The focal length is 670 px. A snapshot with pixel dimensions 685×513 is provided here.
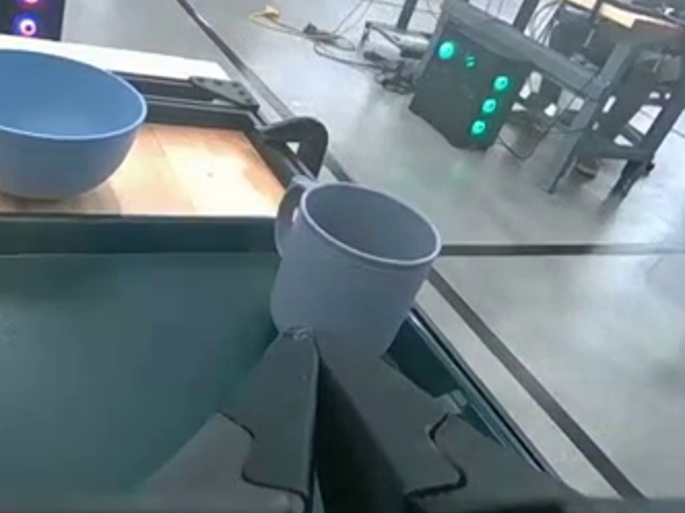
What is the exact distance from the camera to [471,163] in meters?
3.534

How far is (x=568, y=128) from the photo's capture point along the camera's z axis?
3.632m

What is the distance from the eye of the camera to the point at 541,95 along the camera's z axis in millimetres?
3922

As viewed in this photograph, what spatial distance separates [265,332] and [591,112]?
337.8 cm

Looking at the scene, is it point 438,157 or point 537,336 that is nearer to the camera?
point 537,336

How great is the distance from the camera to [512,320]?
237.4 cm

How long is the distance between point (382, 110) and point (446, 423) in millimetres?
3826

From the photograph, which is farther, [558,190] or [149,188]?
[558,190]

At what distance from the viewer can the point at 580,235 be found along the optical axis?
3.212 meters

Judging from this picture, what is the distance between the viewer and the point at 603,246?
320.8cm

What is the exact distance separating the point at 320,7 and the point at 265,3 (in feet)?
1.287

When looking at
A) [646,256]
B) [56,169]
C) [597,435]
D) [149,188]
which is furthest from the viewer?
[646,256]

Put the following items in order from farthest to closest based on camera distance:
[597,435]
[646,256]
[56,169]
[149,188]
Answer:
[646,256] → [597,435] → [149,188] → [56,169]

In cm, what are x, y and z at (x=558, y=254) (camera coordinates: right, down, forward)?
(89.5, -0.9, 297.3)

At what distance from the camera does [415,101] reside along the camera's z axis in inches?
156.08

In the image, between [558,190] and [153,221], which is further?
[558,190]

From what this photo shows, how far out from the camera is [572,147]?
3.570 metres

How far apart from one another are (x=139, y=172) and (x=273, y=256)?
5.62 inches

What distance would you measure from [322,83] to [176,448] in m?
3.674

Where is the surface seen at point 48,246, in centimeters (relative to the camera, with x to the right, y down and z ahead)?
(-19.1, -0.7, 41.3)

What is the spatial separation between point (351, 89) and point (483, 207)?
49.28 inches

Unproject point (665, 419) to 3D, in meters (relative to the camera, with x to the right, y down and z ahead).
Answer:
(0.971, 0.498, 2.178)

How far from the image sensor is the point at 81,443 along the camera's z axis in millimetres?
307
